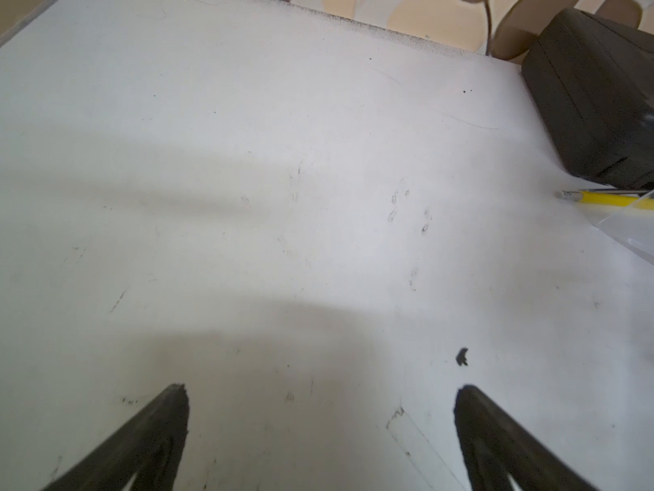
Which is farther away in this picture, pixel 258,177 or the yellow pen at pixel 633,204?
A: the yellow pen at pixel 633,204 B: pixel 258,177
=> A
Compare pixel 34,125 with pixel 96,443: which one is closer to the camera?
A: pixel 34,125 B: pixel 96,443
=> B
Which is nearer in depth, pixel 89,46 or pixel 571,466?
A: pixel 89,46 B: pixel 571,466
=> B
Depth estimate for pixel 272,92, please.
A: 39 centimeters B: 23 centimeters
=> B
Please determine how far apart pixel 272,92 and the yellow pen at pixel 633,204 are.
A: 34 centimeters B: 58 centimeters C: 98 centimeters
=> A
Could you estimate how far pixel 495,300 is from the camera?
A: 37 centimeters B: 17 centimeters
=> B
